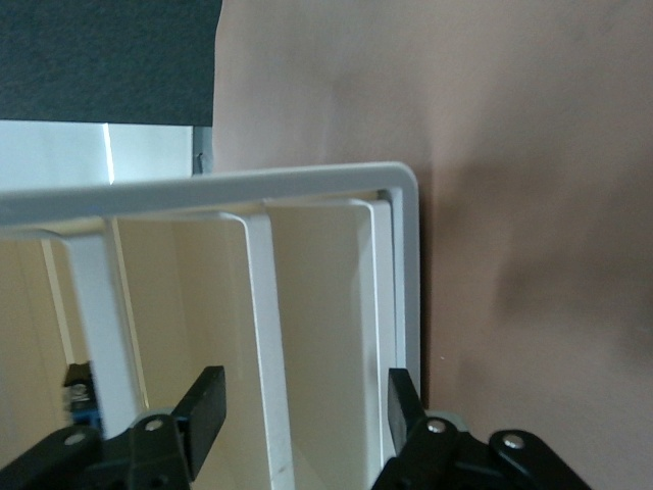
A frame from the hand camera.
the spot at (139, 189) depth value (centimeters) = 14.8
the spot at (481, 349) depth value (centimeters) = 19.7
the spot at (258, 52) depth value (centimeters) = 40.4
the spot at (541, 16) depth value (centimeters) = 15.2
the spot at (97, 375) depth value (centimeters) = 16.0
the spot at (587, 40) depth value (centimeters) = 13.9
